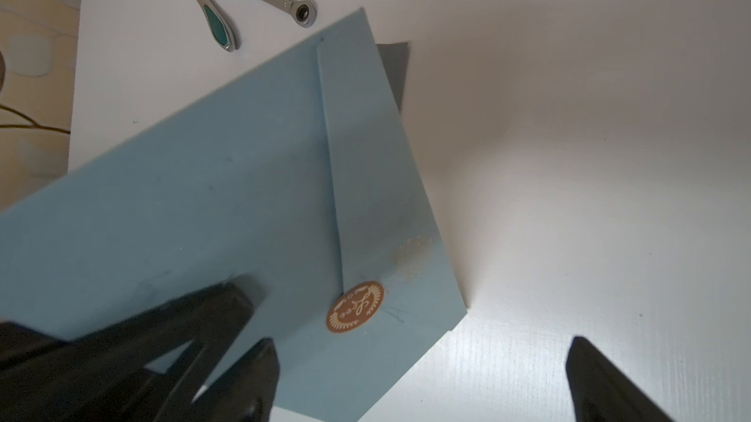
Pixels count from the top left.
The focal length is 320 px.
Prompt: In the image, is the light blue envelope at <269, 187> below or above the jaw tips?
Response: above

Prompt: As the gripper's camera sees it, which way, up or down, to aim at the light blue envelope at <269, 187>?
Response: up

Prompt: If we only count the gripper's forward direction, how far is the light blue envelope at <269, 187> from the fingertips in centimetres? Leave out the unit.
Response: 2.7

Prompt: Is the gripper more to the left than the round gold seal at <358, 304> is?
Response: no

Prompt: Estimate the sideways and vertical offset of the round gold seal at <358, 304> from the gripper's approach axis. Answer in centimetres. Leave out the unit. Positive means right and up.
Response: -3.1, -3.7

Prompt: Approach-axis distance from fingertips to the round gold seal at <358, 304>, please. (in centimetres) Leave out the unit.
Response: 5.5

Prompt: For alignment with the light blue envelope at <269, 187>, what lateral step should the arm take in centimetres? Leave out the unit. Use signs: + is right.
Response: -4.8

